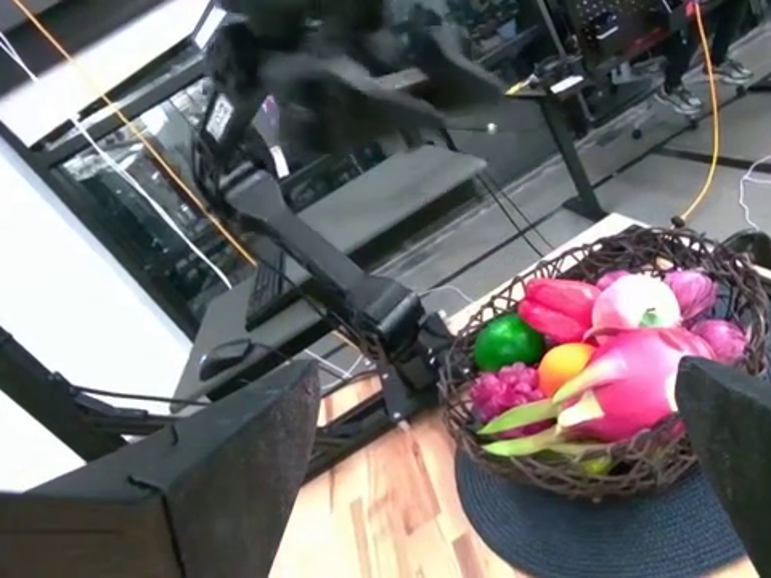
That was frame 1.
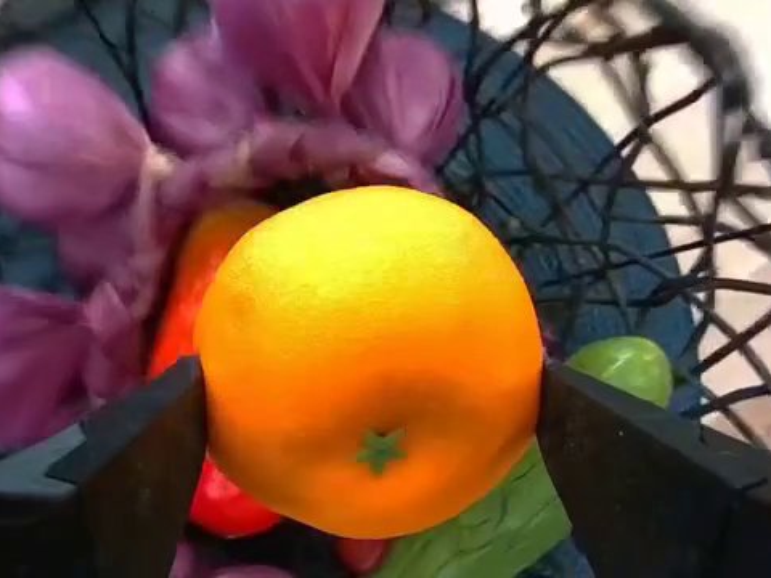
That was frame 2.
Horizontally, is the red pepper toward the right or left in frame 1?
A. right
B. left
A. right
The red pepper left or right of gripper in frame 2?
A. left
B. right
A. left
